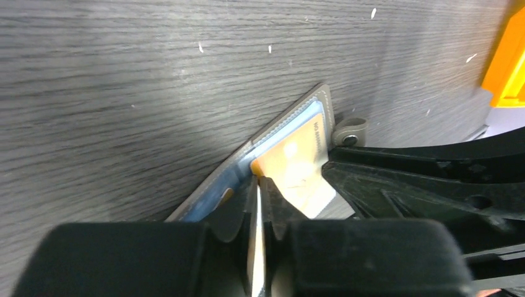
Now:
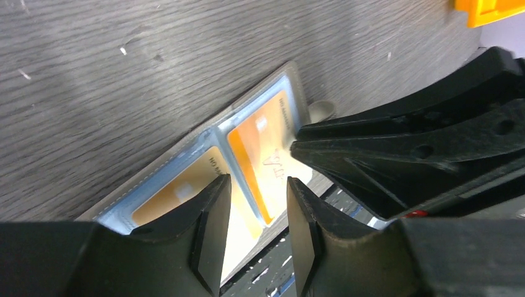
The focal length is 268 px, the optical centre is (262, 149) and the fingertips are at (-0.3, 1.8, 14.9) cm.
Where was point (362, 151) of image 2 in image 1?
[410, 188]
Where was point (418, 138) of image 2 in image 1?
[472, 187]
